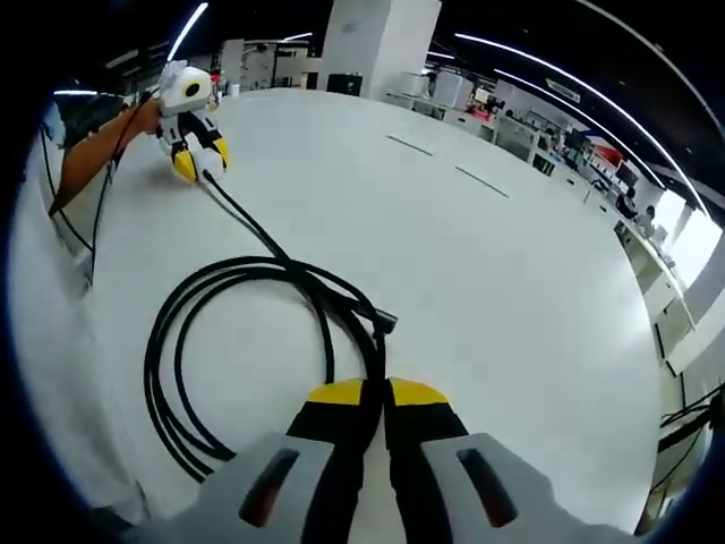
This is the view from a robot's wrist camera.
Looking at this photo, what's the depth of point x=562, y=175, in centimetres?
151.0 cm
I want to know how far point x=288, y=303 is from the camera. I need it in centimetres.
15.2 cm
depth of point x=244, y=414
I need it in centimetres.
9.8 cm
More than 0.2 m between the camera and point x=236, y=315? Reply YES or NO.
NO
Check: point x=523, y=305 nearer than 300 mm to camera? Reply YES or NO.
YES
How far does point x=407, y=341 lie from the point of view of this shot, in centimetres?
15.0 cm
